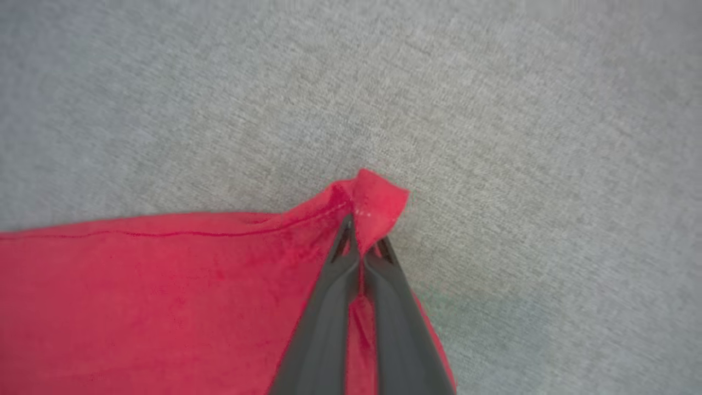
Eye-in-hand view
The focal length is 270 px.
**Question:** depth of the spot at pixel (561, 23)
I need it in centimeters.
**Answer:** 9.9 cm

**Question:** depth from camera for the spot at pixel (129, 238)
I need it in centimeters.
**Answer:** 10.3 cm

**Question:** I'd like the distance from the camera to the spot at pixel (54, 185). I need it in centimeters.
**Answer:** 10.4 cm

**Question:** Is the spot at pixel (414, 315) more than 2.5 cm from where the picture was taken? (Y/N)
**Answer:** Y

